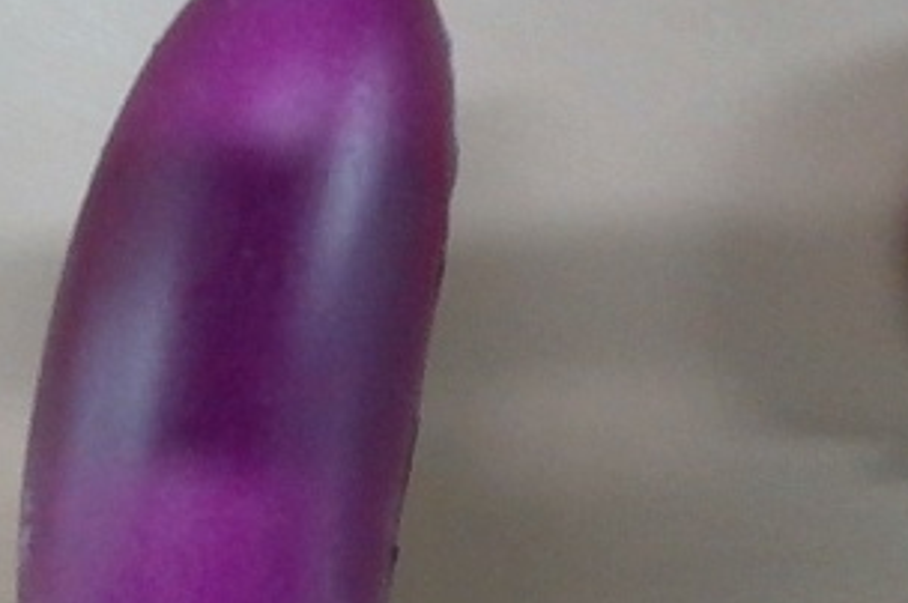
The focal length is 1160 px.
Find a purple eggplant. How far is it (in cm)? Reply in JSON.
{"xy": [252, 279], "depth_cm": 9.8}
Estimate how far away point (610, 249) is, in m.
0.225
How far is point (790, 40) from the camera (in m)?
0.218
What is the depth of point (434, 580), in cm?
23.7
